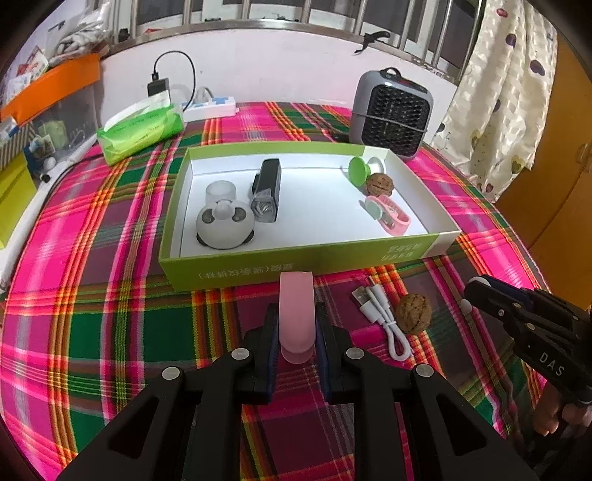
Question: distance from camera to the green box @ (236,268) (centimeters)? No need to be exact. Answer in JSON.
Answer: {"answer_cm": 13}

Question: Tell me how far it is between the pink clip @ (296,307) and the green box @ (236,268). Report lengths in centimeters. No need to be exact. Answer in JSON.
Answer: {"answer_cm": 5}

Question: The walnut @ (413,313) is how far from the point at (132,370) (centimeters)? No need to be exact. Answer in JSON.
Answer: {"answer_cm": 18}

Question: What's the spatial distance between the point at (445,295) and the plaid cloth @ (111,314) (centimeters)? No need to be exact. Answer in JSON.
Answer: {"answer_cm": 27}

